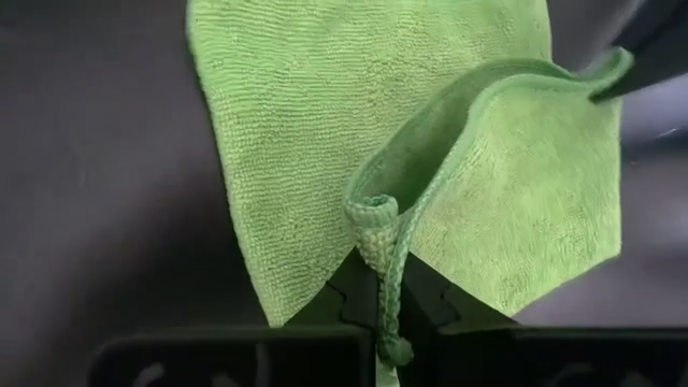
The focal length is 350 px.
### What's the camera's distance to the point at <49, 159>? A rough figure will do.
Its depth is about 12 cm.

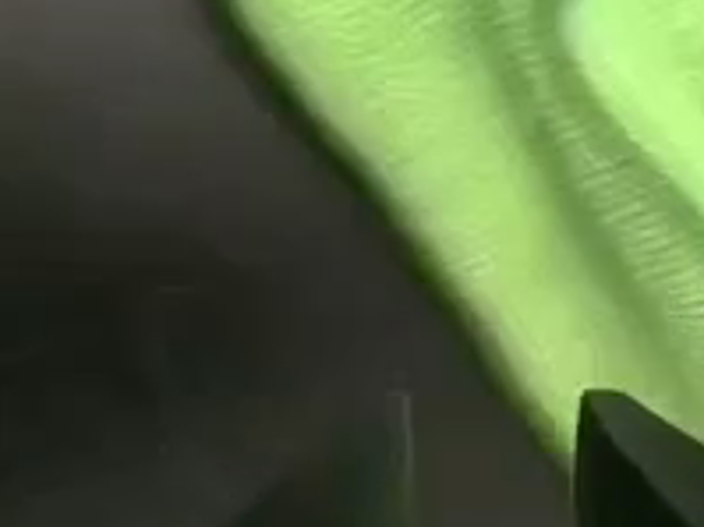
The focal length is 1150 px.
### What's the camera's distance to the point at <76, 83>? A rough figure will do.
Its depth is about 16 cm.

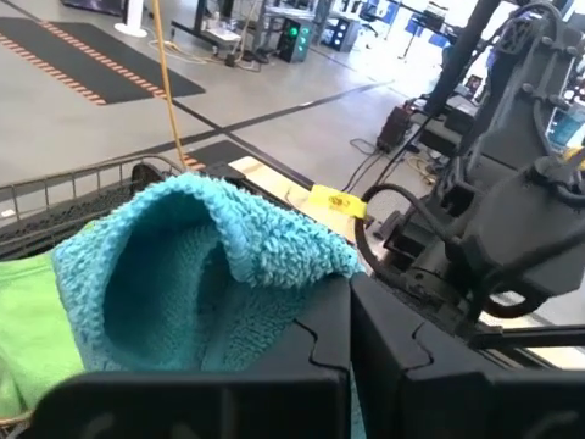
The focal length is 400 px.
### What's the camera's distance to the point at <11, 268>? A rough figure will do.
Its depth is about 37 cm.

